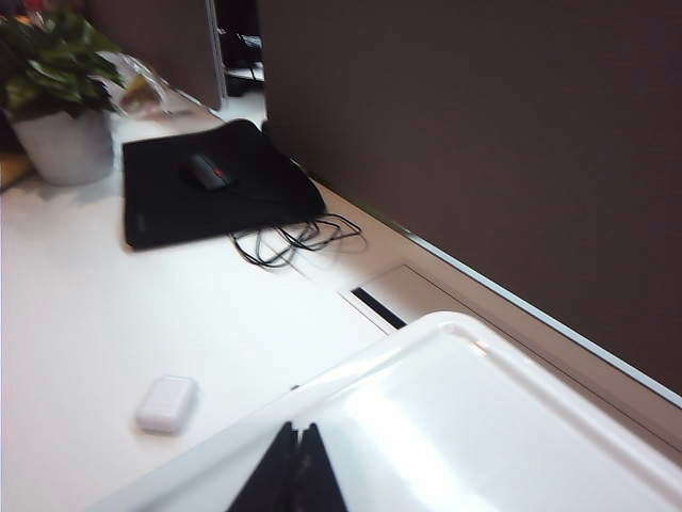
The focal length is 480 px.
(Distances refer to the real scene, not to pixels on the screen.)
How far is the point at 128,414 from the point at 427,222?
1.363 ft

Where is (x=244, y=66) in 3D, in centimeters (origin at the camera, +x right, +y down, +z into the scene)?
(-28.0, -51.2, 132.6)

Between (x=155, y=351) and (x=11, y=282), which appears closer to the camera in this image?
(x=155, y=351)

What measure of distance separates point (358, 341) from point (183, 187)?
421mm

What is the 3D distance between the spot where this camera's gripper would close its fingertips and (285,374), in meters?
0.416

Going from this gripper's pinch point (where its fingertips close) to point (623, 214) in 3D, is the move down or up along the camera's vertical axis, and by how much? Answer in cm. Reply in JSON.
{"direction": "up", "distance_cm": 7.2}

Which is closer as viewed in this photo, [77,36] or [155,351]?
[155,351]

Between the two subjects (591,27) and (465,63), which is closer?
(591,27)

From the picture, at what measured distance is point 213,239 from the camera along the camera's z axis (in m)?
0.704

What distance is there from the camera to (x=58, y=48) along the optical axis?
70.2 centimetres

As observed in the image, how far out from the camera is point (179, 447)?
16.97 inches

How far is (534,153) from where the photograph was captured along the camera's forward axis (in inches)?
18.81

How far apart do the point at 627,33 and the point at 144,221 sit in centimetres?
61.6

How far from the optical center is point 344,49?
653 mm

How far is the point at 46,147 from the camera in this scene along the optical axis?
2.553ft

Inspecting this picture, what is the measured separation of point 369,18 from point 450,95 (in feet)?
0.509

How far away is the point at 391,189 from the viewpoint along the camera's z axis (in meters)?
0.685

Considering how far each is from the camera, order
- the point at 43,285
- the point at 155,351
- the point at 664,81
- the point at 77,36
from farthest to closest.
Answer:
the point at 77,36 → the point at 43,285 → the point at 155,351 → the point at 664,81

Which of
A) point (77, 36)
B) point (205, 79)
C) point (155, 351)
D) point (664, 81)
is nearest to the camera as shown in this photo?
point (664, 81)

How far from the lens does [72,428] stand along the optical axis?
446 millimetres

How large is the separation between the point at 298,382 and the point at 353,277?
181mm

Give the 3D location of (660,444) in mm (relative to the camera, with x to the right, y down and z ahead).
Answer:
(281, 170, 435)

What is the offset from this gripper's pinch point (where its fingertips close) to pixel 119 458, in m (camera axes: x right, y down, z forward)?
(-0.188, 0.139, 0.326)

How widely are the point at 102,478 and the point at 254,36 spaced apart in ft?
3.794

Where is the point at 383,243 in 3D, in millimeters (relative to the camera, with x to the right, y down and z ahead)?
(52, -15, 697)

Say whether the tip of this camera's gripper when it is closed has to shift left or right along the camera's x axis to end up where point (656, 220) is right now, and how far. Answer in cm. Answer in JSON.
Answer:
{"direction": "right", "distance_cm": 26.9}

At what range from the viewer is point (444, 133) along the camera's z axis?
0.563 meters
